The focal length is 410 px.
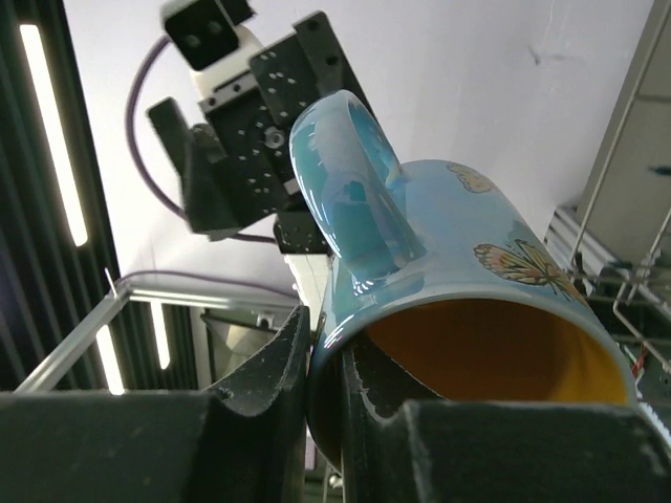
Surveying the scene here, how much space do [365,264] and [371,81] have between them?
0.70 m

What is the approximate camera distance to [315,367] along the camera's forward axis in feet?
0.29

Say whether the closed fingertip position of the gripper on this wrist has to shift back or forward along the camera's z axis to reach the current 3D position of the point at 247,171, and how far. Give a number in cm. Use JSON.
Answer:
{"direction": "forward", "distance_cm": 14.6}

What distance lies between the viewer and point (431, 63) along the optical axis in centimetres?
70.5

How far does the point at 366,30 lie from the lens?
0.69 m

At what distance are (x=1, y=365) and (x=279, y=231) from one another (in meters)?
2.34

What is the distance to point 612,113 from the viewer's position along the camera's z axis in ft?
2.16

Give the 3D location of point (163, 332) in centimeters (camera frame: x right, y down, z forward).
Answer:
(-153.4, 69.1, 363.9)

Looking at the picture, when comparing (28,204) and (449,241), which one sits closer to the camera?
(449,241)

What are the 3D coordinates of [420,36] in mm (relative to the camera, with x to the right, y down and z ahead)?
(144, -368, 685)

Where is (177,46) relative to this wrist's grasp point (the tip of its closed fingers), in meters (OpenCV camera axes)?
(-0.103, -0.162, 0.127)

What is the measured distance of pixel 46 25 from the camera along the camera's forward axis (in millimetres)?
1885

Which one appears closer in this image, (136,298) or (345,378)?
(345,378)

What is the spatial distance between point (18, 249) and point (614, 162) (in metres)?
2.40

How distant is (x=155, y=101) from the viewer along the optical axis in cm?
74.9

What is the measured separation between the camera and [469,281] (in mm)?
95

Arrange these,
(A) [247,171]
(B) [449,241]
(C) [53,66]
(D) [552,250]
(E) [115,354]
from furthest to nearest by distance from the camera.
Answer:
(E) [115,354] → (C) [53,66] → (D) [552,250] → (A) [247,171] → (B) [449,241]

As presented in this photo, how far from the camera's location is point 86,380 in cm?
272.2

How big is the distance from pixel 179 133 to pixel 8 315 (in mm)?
2339

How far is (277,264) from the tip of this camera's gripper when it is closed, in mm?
765

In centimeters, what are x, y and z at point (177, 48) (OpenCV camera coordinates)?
(-10.7, -14.0, 27.7)

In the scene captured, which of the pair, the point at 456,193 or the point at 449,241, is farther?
the point at 456,193

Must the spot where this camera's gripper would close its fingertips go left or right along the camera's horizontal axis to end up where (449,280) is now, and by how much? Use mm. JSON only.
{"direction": "right", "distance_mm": 30}

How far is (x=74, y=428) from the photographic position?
32mm

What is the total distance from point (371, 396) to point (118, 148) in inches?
34.40

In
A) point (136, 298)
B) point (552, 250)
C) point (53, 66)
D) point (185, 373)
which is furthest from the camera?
point (185, 373)

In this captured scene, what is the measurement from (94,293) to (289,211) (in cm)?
259.8
